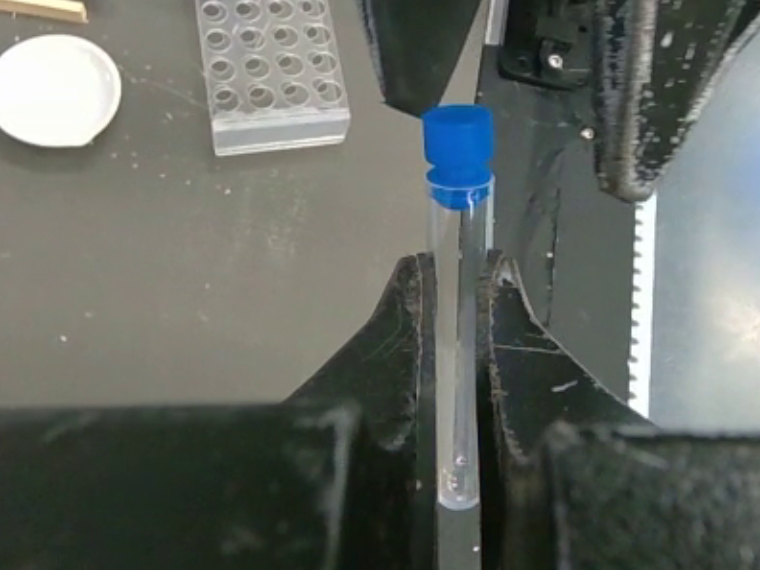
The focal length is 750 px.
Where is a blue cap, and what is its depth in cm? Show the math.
Pixel: (457, 152)
Edges: (458, 104), (458, 210)
Size in pixels = 210 - 104 = 106 px
Physical size ≈ 1.9 cm
Depth = focal length × physical size / size in pixels = 750 × 1.9 / 106 = 13.4 cm
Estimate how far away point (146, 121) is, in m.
0.43
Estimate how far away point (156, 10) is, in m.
0.45
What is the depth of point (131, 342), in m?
0.38
